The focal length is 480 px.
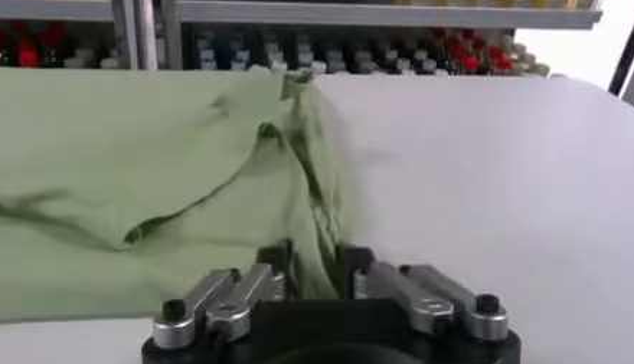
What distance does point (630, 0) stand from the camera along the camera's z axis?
1648mm

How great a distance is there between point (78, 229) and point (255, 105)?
0.498 feet

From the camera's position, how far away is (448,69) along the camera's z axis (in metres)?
1.048

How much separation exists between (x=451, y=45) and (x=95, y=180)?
1018 millimetres

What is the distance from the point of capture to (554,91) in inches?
17.15

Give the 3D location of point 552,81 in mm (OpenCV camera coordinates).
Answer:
(225, -97, 456)

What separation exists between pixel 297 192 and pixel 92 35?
0.959 m

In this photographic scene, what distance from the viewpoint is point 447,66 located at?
1054mm

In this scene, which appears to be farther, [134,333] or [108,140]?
[108,140]

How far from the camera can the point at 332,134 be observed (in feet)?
1.048

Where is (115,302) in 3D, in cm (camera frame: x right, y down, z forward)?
(-8.2, 4.9, 19.5)

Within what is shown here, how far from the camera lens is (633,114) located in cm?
41.3

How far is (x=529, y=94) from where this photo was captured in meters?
0.422

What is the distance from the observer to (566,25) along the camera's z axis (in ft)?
3.306

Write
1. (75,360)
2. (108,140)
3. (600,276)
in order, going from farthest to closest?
(108,140) → (600,276) → (75,360)

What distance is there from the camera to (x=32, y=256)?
0.676ft

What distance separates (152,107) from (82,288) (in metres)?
0.160

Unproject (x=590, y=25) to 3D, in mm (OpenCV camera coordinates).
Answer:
(584, -336, 1014)

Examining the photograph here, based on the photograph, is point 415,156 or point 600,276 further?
point 415,156

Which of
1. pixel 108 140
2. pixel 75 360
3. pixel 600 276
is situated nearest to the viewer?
pixel 75 360

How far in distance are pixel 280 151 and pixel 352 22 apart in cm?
70.0

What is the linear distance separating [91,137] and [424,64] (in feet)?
2.916

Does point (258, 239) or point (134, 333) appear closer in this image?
point (134, 333)
